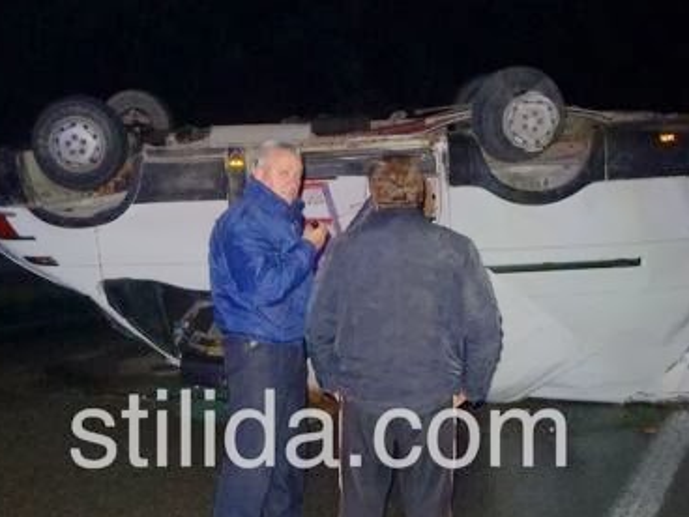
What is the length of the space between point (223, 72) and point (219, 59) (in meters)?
0.43

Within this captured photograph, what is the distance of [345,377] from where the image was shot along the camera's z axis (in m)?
3.55

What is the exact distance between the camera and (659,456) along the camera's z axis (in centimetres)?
590

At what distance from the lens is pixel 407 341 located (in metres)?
3.43

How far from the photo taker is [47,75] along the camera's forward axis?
2650cm

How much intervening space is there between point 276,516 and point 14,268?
1294 centimetres

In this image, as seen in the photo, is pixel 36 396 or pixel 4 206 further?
pixel 36 396

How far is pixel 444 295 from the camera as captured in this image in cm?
344

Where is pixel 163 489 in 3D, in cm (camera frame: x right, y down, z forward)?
(-92, 117, 524)

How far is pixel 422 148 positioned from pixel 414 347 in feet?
8.15

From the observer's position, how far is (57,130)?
224 inches

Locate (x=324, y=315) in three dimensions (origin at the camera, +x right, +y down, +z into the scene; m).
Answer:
(-0.07, 0.20, 3.58)

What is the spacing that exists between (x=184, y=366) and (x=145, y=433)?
25.8 inches

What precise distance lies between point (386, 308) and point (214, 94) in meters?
30.9

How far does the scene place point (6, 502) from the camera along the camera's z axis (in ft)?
16.3

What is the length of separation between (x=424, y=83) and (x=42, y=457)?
114 ft

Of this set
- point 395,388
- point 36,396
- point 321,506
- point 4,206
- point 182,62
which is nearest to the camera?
point 395,388

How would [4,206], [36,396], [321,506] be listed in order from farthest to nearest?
[36,396] > [4,206] > [321,506]

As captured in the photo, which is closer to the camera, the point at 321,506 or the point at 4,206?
the point at 321,506

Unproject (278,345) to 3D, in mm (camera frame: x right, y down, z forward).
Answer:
(-257, 336, 4006)

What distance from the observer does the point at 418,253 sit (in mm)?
3430

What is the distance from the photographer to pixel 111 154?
571 centimetres
